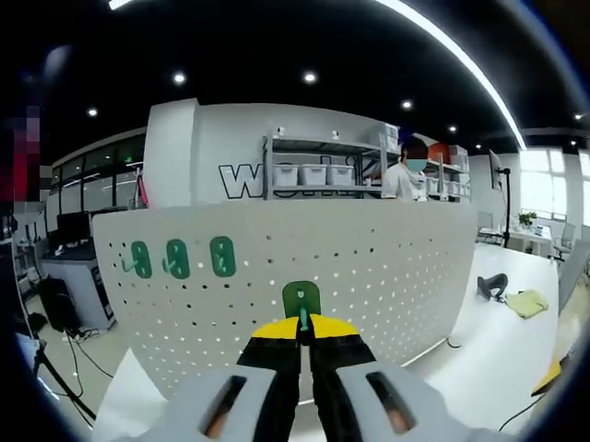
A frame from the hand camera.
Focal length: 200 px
The spot at pixel (324, 166) and the green hook at (301, 300): distance? (Unit: cm)
Answer: 219.5 centimeters.
The white perforated mounting plate at (369, 267) and the spot at pixel (161, 157): distance? (Unit: cm)
Answer: 262.1 centimeters.
The spot at pixel (143, 304) and the spot at pixel (215, 254): distance? (Unit: cm)
Answer: 13.1 centimeters.
The spot at pixel (257, 253) and the spot at pixel (195, 278): distance? (Unit: cm)
Answer: 7.8 centimeters.
How far away from the viewer does the green hook at (301, 300) sit? (Unit: cm)
Answer: 12.3 centimeters.
Could you estimate how far the spot at pixel (215, 254) is from the camera? (Unit: cm)
Answer: 19.2 centimeters.
